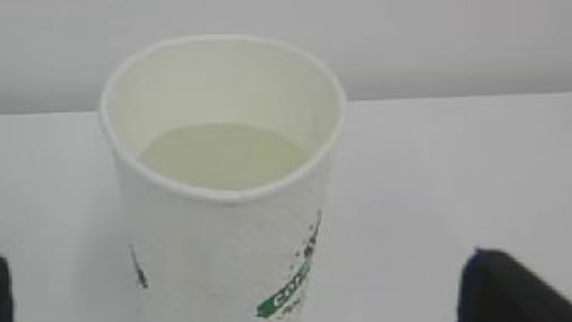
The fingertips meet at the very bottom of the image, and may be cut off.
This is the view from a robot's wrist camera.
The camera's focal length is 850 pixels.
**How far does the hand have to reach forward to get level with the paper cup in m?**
0.115 m.

